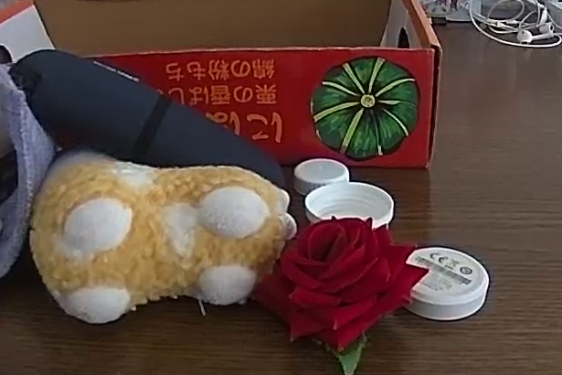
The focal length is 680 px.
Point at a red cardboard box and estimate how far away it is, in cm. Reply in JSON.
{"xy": [327, 66], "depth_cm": 34.6}
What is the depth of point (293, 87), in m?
0.355
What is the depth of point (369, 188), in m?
0.325
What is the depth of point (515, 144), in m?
0.394
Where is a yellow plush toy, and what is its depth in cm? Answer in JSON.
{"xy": [119, 235], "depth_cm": 24.7}
